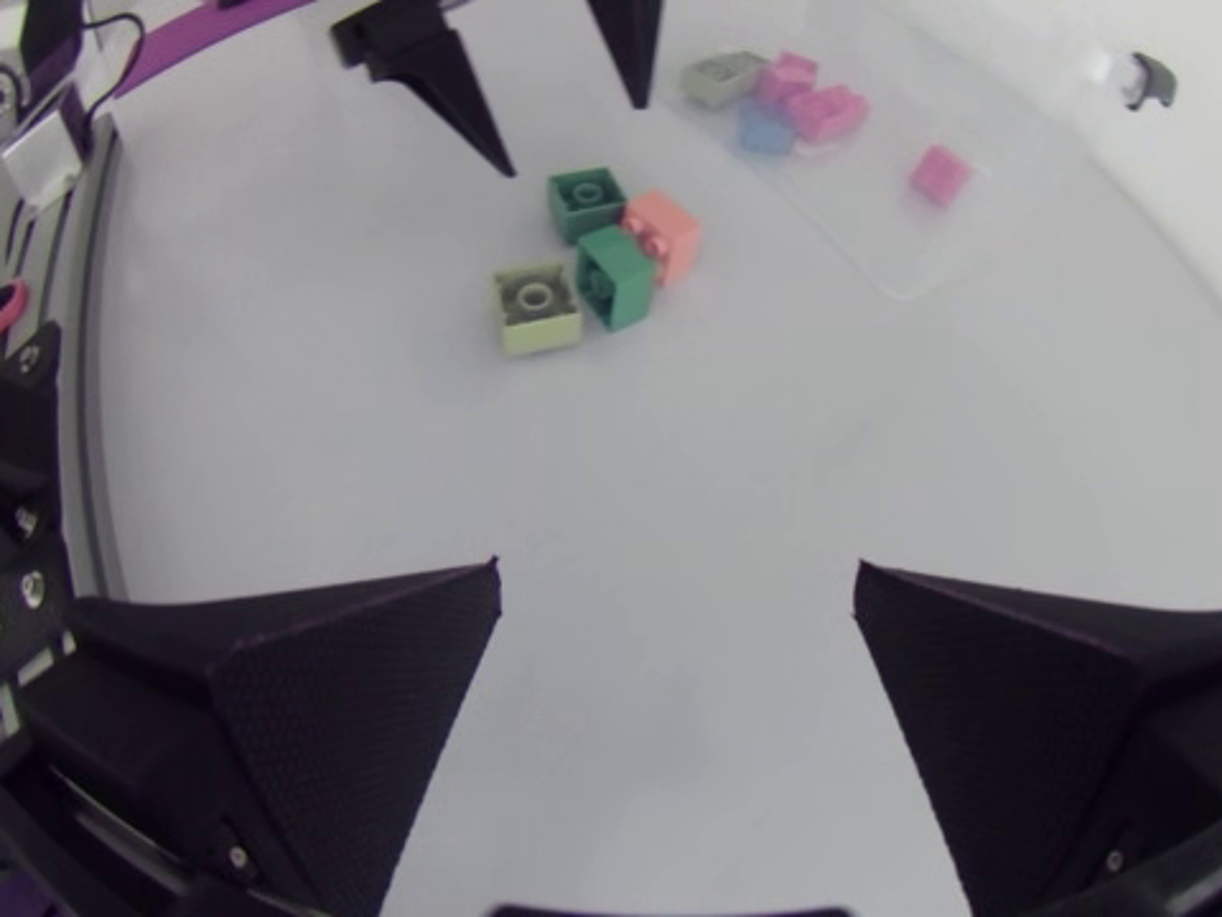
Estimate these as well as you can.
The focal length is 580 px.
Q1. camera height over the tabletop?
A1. about 20.0 cm

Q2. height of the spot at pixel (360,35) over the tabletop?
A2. about 11.3 cm

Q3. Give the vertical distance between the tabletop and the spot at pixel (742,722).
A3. about 0.0 cm

